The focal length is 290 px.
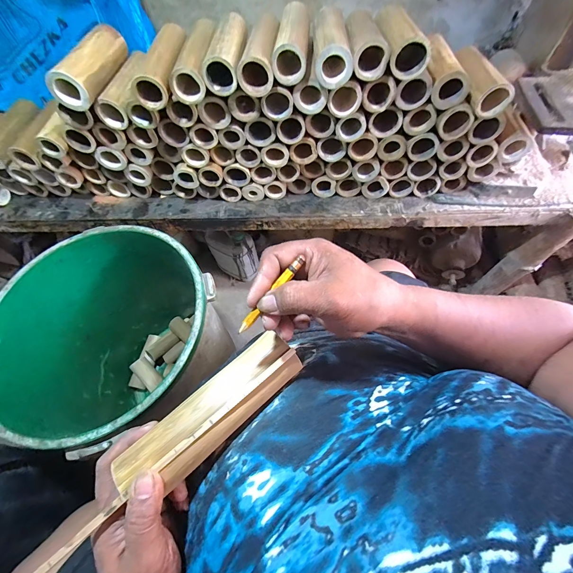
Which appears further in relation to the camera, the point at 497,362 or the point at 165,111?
the point at 165,111

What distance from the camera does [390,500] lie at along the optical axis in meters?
0.196

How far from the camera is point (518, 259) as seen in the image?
807 mm

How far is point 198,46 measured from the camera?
46.8 cm

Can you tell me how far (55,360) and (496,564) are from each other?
0.908 m

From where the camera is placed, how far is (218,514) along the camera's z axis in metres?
0.245

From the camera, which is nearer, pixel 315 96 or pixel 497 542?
pixel 497 542

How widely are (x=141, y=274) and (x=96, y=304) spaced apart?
0.161 metres

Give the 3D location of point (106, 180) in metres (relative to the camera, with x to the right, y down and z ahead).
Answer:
(-0.420, -0.247, 0.689)

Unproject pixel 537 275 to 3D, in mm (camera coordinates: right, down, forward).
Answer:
(796, -35, 935)

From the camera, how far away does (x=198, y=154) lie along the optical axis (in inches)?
23.62

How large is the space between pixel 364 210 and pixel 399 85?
0.250m

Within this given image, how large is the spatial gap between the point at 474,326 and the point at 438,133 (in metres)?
0.418

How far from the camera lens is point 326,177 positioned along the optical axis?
0.658m

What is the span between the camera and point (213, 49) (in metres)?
0.447

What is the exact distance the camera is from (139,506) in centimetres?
22.2

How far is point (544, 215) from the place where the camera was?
65.7cm

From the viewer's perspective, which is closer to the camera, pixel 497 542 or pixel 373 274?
pixel 497 542

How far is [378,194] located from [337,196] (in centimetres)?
9.3

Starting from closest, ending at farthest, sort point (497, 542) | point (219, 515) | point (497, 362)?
point (497, 542) < point (219, 515) < point (497, 362)

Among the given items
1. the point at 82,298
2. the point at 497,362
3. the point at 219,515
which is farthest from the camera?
the point at 82,298

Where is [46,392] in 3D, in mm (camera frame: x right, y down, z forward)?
(-557, 247, 684)

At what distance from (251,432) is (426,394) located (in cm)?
16.2
